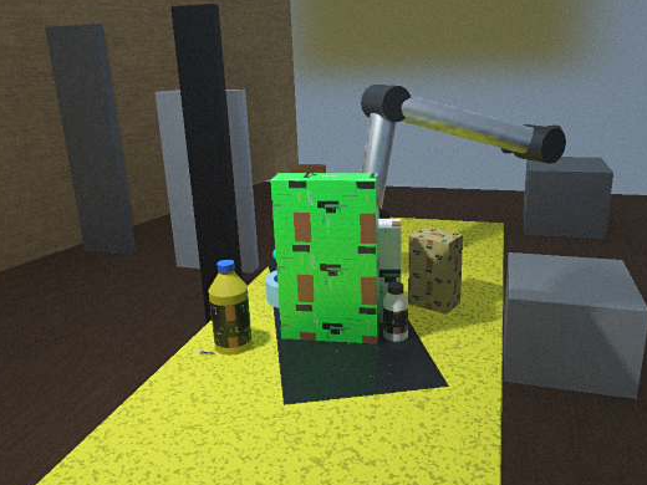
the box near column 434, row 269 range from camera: 112.2 centimetres
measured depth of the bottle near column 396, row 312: 102.2 centimetres
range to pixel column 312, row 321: 104.2 centimetres
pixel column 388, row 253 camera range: 106.1 centimetres
